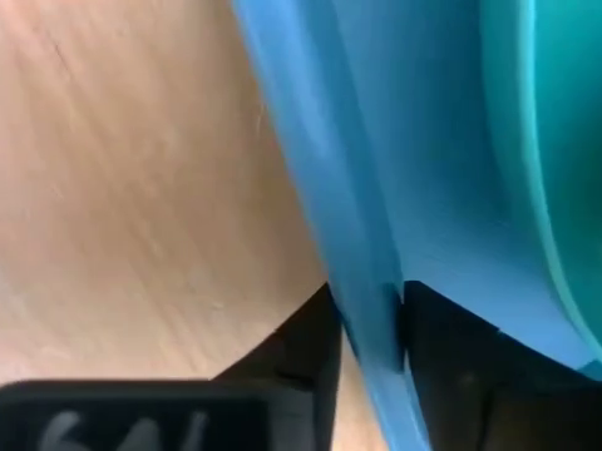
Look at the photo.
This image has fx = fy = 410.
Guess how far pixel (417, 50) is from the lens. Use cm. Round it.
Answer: 9
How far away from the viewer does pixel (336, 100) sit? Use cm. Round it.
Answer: 8
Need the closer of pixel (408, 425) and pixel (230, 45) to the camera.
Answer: pixel (230, 45)
